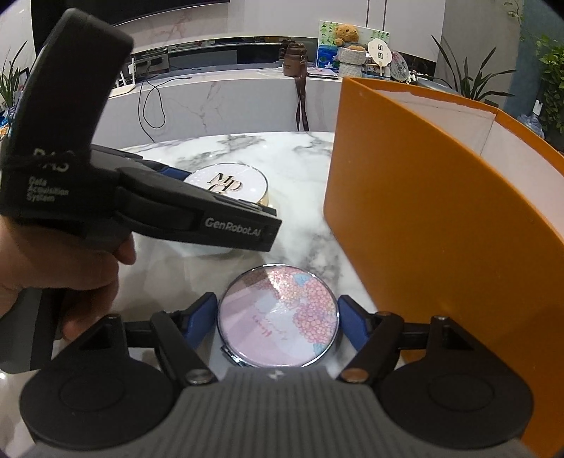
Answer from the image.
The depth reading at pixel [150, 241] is 196 millimeters.
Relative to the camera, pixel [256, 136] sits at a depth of 332 millimeters.
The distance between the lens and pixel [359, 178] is 151 millimeters.
